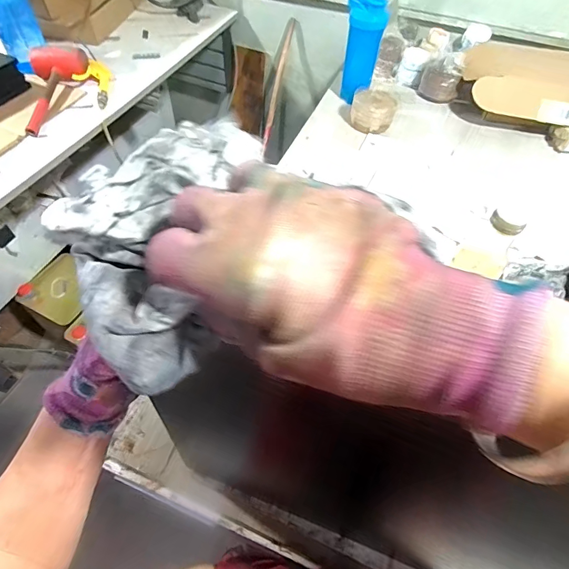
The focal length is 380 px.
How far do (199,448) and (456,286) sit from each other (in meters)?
0.465

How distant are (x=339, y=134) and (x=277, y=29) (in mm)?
710

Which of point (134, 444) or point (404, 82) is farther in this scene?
point (404, 82)

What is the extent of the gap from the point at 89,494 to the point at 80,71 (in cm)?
112.0

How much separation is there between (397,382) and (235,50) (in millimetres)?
1627

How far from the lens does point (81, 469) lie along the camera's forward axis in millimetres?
284

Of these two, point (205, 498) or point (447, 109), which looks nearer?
point (205, 498)

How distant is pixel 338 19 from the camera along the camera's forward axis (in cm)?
128.5

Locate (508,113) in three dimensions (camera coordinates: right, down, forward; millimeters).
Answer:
(555, -425, 950)

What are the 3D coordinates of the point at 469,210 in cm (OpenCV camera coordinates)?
(38.3, -15.4, 79.4)

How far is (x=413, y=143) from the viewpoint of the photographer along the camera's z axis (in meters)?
0.930

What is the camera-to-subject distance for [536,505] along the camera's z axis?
0.486 m

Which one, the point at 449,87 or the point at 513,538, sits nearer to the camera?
the point at 513,538

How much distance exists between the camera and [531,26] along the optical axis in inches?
42.81

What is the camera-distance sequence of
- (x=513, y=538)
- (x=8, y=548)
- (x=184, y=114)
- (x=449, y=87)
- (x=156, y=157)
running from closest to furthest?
(x=156, y=157)
(x=8, y=548)
(x=513, y=538)
(x=449, y=87)
(x=184, y=114)

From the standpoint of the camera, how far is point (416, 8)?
117.4cm

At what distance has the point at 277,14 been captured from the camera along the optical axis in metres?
1.345

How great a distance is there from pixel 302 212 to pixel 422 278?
0.160 feet

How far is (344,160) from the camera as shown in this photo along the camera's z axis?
0.884m

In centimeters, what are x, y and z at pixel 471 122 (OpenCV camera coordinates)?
(49.9, -43.3, 102.1)

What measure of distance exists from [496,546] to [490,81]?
0.955m

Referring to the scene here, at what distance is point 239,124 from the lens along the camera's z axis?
1.632m

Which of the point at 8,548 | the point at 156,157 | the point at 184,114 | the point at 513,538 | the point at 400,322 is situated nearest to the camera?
the point at 400,322
